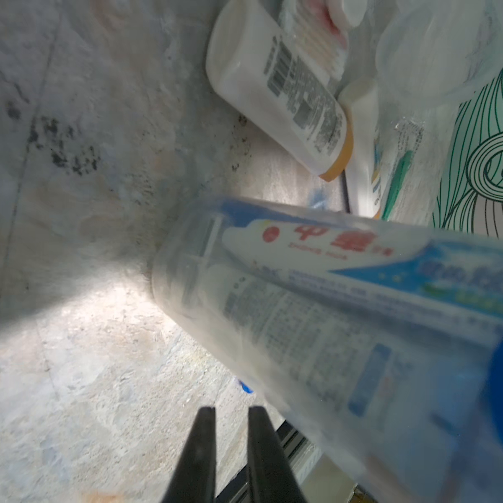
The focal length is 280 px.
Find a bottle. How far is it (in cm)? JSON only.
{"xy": [260, 76], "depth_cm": 11.9}
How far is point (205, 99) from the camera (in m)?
0.130
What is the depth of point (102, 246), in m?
0.115
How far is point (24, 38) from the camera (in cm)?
8.3
